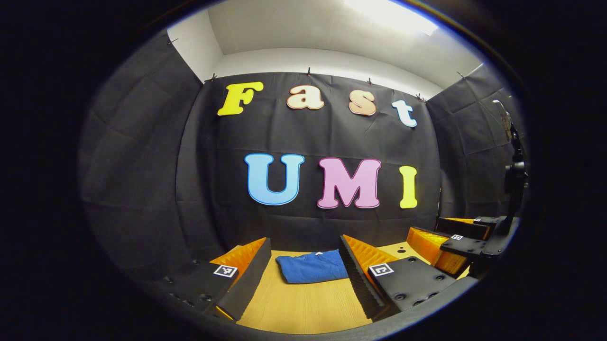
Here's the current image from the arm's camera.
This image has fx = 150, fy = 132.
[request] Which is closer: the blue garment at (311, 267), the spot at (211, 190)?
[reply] blue garment at (311, 267)
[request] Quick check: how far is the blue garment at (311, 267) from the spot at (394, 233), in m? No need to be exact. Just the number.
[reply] 0.59
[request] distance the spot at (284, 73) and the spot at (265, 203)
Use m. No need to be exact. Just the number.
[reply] 1.06
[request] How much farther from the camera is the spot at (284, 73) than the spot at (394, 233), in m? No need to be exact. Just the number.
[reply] 0.13
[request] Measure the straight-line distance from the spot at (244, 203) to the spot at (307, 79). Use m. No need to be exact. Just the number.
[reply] 1.03
